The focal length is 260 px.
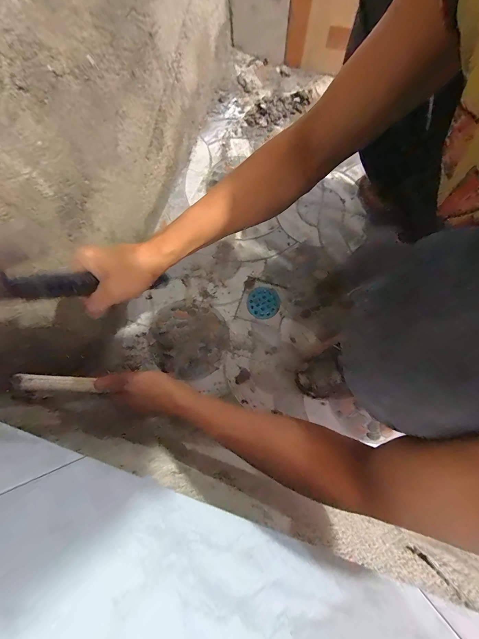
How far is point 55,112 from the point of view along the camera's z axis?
317mm

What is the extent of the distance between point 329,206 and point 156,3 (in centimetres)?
47.4

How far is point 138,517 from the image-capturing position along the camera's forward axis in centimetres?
17.6

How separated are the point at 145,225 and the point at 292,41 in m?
0.606

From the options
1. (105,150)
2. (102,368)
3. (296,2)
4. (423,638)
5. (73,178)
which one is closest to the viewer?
(423,638)

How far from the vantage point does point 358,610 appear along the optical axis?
16.3cm

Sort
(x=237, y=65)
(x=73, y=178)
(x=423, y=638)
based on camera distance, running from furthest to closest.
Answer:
(x=237, y=65)
(x=73, y=178)
(x=423, y=638)

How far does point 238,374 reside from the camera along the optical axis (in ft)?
1.826

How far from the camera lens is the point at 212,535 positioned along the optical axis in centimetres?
18.8

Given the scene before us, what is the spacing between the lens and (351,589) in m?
0.180

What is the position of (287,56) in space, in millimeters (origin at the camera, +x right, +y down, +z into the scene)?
(126, -690, 688)

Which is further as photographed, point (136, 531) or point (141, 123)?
point (141, 123)

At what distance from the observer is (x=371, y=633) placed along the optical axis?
148mm

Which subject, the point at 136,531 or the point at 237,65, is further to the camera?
the point at 237,65

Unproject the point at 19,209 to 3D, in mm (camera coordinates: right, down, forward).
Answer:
(-261, -131, 311)

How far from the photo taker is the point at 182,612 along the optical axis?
0.126 metres

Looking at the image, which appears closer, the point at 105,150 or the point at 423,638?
the point at 423,638

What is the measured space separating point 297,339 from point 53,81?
21.17 inches

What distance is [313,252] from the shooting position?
61.7 cm

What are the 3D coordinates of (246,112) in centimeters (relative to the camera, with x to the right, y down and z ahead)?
(2.0, -54.9, 69.3)

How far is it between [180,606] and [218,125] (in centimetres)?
84.8

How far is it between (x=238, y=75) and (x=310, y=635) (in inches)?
39.26

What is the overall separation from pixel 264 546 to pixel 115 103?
0.578m
